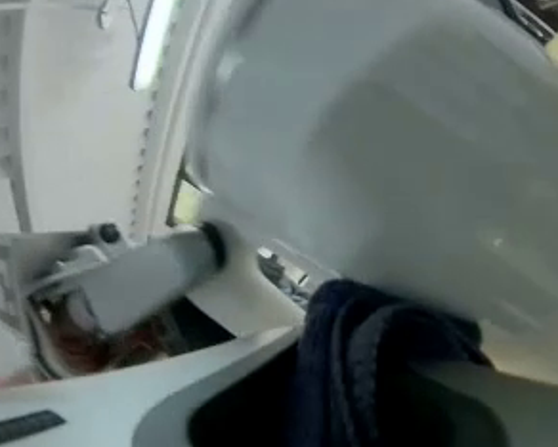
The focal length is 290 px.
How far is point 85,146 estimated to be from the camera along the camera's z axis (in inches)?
90.96

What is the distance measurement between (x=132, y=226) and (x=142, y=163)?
1.068 meters

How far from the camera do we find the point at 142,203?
11.758ft

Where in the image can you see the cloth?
(341,430)

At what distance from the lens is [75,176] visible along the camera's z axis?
242.8 cm

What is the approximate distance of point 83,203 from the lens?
2733 millimetres

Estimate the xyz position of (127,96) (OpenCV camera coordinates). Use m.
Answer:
(-1.422, -1.111, 2.390)

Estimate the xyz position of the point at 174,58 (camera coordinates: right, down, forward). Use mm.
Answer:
(-1025, -1510, 2422)

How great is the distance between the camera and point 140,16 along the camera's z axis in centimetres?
188.7

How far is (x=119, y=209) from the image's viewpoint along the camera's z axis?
3403 mm

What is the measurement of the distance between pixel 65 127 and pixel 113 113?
500 millimetres

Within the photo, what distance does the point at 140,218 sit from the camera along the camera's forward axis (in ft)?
12.287

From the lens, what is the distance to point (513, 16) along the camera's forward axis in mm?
535
